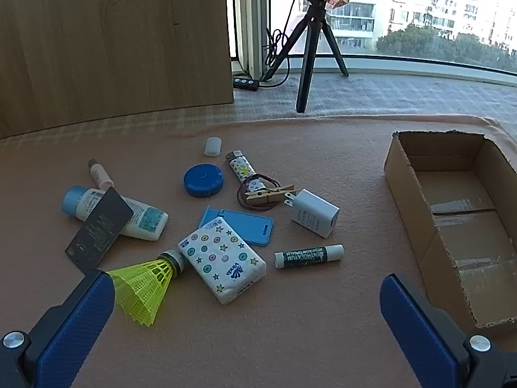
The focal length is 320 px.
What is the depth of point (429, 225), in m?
0.274
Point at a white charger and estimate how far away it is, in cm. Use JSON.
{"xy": [313, 213], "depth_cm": 32.6}
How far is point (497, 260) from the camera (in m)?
0.286
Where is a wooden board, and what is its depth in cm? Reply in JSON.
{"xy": [90, 21], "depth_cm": 43.7}
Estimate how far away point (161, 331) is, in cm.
26.8
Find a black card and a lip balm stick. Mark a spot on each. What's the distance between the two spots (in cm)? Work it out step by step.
Black card: pixel (98, 231), depth ≈ 33.5 cm
Lip balm stick: pixel (309, 256), depth ≈ 30.7 cm
Difference across the image ≈ 23.5 cm
Depth difference = 33.5 − 30.7 = 2.8 cm
Distance = √(difference across the image² + depth difference²) = √(23.5² + 2.8²) = 23.7 cm
